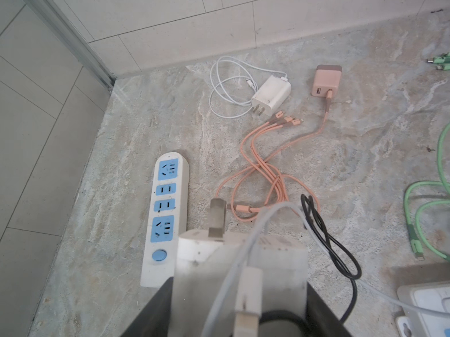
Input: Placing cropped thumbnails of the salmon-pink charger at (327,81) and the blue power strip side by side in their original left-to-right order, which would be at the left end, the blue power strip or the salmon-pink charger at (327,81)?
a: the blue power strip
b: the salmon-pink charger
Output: a: the blue power strip
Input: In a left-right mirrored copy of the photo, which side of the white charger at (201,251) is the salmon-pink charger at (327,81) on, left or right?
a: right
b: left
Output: b: left
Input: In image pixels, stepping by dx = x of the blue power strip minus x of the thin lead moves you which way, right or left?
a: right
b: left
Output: b: left
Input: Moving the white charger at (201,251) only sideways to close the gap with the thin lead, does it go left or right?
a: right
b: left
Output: a: right
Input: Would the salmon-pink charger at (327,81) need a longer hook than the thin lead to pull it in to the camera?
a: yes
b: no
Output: a: yes
